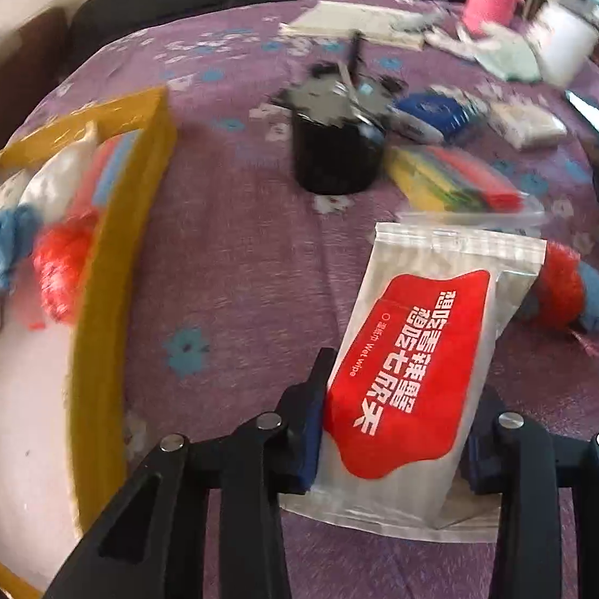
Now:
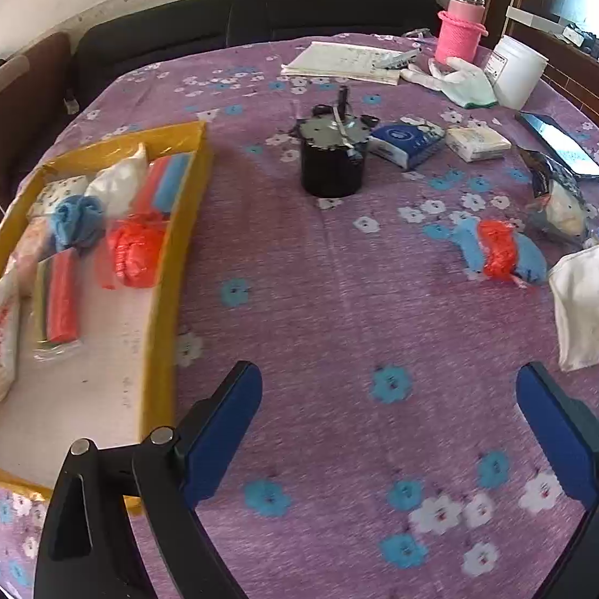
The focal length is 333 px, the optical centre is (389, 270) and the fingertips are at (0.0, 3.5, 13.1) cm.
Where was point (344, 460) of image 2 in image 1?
out of view
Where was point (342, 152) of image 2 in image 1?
[352, 130]
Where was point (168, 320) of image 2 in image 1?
[99, 385]
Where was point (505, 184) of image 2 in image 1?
[564, 184]
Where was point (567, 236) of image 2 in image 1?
out of view
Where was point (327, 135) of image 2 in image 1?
[329, 103]
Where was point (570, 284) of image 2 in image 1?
out of view
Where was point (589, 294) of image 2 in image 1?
out of view
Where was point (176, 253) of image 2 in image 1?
[110, 277]
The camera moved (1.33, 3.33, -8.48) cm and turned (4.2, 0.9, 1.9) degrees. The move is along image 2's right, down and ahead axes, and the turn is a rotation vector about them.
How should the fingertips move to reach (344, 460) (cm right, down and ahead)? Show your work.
In image 1: out of view, so can't triangulate
Depth by eye ≈ 15.1 cm
Right of the camera ≈ -2.3 cm
Down from the camera ≈ 9.8 cm
Offset = (right, down, depth) - fingertips = (-2.3, 9.8, 15.1) - (0.0, 3.5, 13.1) = (-2.3, 6.3, 2.0) cm
Between the fingers? no
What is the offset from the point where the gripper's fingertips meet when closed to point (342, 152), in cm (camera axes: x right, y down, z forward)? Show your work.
In image 1: (352, 130)
Lens distortion: small
Without the rotation = (352, 130) rotated by (-4.2, -0.9, -1.9) degrees = (344, 159)
Shift in y = 159 - 152 = 7 px, too small to triangulate
Depth by eye ≈ 24.0 cm
Right of the camera ≈ -3.6 cm
Down from the camera ≈ -9.0 cm
Offset = (right, down, depth) - fingertips = (-3.6, -9.0, 24.0) - (0.0, 3.5, 13.1) = (-3.6, -12.5, 10.9) cm
Between the fingers? no
